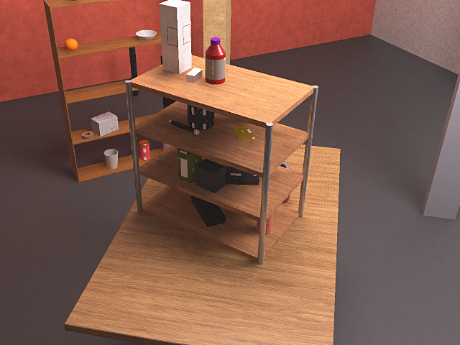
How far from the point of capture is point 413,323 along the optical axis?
2407 millimetres

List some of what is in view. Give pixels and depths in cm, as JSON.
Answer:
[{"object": "marker", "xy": [184, 126], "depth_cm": 175.0}, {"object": "box", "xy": [210, 175], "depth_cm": 172.0}]

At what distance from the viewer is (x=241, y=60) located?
5034mm

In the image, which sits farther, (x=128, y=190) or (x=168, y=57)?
(x=128, y=190)

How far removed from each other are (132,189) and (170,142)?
1603mm

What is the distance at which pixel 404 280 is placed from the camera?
103.69 inches

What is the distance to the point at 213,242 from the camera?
71.49 inches

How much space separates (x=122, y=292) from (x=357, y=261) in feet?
4.897

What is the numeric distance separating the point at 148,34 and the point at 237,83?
164.6 cm

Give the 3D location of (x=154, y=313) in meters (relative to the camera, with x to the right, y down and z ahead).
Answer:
(-0.219, 0.409, 1.553)

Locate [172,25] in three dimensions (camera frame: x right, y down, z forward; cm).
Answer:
(-17.7, -45.5, 165.2)

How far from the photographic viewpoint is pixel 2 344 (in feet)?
7.449

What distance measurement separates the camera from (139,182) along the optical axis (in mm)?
1879

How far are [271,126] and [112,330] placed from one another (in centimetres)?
72.2

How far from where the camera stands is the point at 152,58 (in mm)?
4640

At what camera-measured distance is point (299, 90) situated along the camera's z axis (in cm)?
164.5

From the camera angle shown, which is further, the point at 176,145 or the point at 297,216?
the point at 297,216

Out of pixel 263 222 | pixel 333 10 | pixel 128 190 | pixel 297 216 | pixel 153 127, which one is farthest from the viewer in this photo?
pixel 333 10
